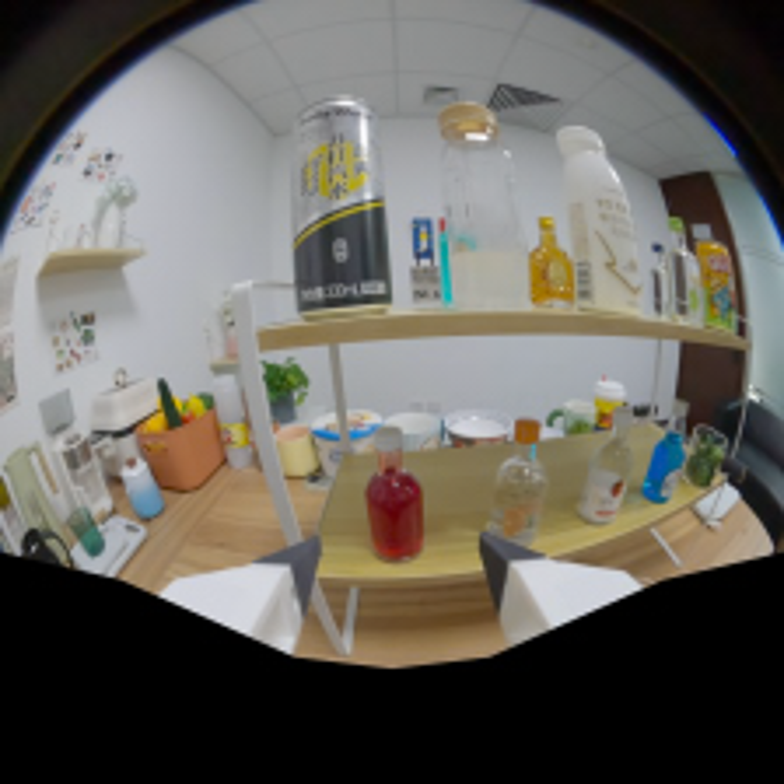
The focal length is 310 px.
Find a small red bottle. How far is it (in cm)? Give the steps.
Position in the image: (393, 512)
Endpoints: (365, 495), (421, 495)
Apparent span = 421 - 365 = 56 px
Actual span ≈ 3.6 cm
Distance = focal length · actual span / apparent span = 310 · 3.6 / 56 = 19.9 cm
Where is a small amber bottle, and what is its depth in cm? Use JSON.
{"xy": [551, 267], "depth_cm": 24.4}
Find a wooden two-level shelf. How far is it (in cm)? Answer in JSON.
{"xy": [526, 327], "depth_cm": 13.4}
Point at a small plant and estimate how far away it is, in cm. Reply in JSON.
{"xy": [281, 383], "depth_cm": 131.1}
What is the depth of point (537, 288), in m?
0.256
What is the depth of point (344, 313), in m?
0.150
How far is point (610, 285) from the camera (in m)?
0.144
